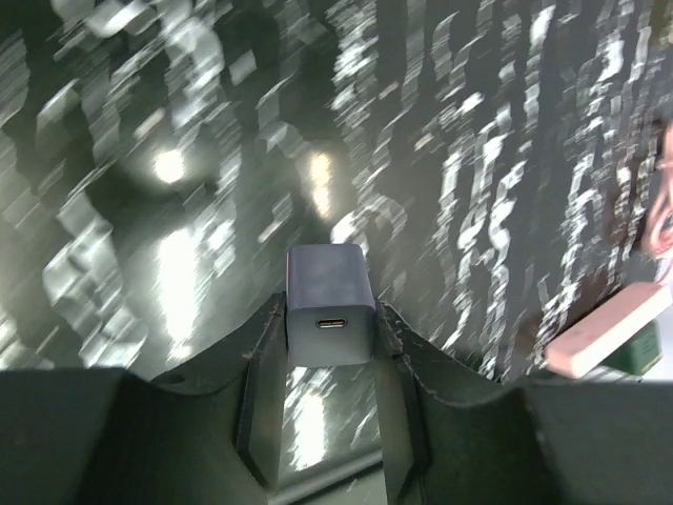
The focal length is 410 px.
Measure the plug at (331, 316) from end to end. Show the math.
Physical size ≈ 4.3 cm
Opposite edges: (331, 244), (331, 366)
Size in the image = 366 - 244 = 122 px
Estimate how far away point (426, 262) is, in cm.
34.3
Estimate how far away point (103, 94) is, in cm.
19.5
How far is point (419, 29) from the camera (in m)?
0.28
